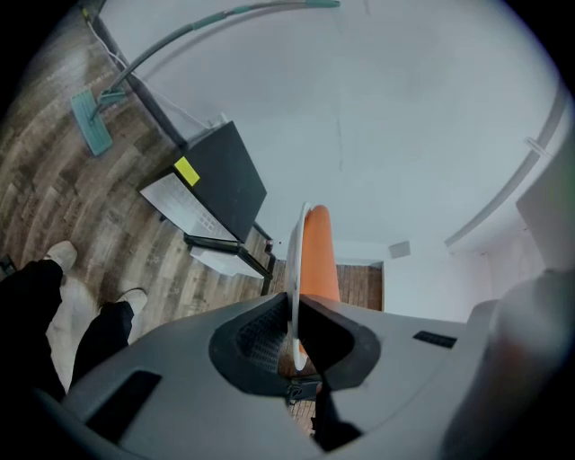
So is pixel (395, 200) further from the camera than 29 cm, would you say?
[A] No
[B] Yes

[B]

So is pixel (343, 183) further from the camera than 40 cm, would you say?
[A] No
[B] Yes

[B]

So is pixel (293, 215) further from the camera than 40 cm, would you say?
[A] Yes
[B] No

[A]

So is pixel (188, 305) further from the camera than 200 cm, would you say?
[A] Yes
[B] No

[B]

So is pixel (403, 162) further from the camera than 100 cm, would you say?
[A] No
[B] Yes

[A]

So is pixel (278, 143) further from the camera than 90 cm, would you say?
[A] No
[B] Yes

[A]

